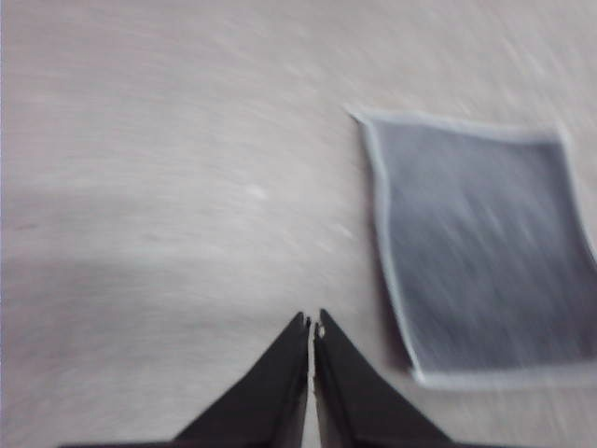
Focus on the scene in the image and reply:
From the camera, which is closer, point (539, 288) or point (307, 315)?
point (307, 315)

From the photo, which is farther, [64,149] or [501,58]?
[501,58]

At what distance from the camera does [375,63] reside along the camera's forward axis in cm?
44.4

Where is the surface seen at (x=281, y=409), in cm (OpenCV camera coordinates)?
(-0.5, 3.3, 7.6)

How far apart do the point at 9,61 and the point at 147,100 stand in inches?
3.95

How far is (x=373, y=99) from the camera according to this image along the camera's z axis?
1.383 ft

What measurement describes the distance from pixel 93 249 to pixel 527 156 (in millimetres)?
425

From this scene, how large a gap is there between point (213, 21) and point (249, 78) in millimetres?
69

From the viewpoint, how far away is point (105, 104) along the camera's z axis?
0.325m

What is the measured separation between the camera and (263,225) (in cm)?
32.4

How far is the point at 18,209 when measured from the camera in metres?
0.273

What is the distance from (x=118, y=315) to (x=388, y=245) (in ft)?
0.676

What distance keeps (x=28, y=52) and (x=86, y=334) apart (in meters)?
0.222

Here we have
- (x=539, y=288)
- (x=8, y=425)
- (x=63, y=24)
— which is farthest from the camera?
(x=539, y=288)

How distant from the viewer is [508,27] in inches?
21.93

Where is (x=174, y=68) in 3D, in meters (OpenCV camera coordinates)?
(-0.114, -0.131, 0.360)

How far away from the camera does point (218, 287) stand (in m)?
0.293

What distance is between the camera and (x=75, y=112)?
31.4 cm

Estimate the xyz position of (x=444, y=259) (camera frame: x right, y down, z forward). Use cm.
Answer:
(11.4, 3.1, 36.0)

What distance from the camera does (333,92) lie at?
40.7 centimetres

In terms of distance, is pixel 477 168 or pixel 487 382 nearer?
pixel 487 382

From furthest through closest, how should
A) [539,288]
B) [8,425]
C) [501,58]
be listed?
[501,58] → [539,288] → [8,425]

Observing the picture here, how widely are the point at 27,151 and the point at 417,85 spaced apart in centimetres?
35.9
